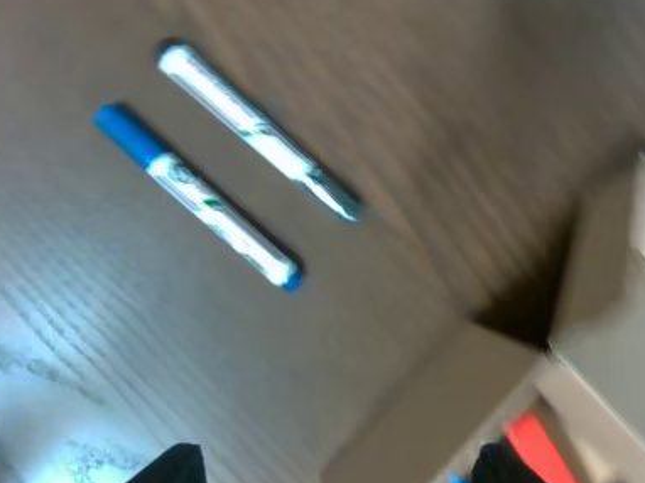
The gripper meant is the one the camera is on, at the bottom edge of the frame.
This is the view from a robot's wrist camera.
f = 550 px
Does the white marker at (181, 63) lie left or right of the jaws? Left.
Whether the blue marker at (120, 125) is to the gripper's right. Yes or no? No.
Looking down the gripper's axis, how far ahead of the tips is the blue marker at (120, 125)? 22.3 centimetres.
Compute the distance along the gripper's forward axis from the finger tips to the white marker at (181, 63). 23.7 centimetres.
